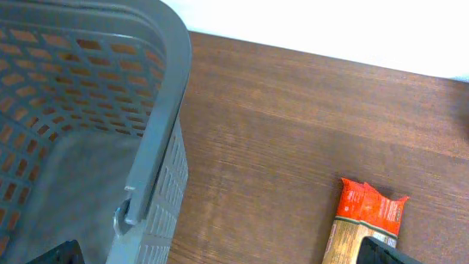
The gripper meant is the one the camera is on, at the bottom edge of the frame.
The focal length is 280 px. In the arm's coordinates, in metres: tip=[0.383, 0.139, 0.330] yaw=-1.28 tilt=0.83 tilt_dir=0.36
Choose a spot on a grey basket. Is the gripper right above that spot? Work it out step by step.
Grey basket: at (68, 69)
Where the gripper would land: (238, 262)
Gap right in the picture ≈ -0.188 m
Gap up in the picture ≈ 0.202 m
Picture right, in the arm's axes = (cos(yaw), sin(yaw)) = (cos(-1.28), sin(-1.28)) = (0.287, -0.958)
Picture up, in the arm's axes = (-sin(yaw), cos(yaw)) = (0.958, 0.287)
Move = gap right * picture right + gap up * picture up = -0.188 * (0.287, -0.958) + 0.202 * (0.958, 0.287) = (0.140, 0.238) m
New position = tip + move = (0.383, 0.139) + (0.140, 0.238) = (0.523, 0.377) m
Distance to move = sqrt(0.140^2 + 0.238^2) = 0.276 m
Lined up (within 0.02 m)? 0.276 >= 0.02, so no
